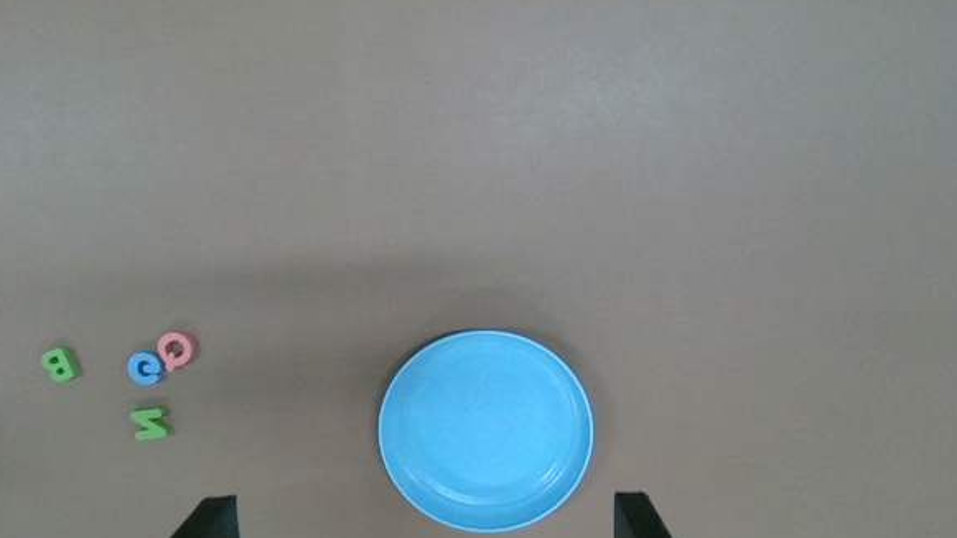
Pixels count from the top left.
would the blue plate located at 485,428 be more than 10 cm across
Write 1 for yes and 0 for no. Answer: 1
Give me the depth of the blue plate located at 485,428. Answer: 60.7 cm.
